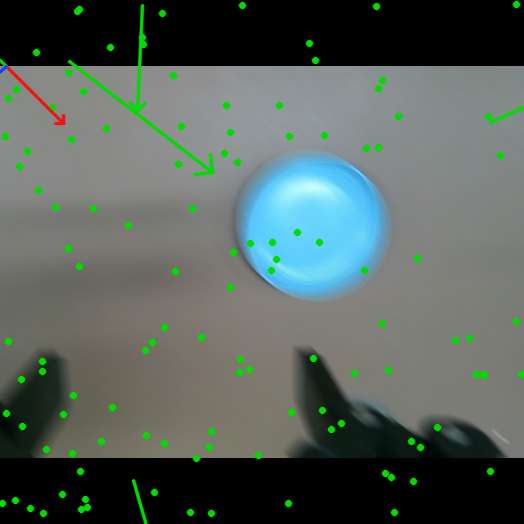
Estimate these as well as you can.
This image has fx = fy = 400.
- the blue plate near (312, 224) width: 19.7 centimeters
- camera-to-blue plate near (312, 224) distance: 56.5 centimeters
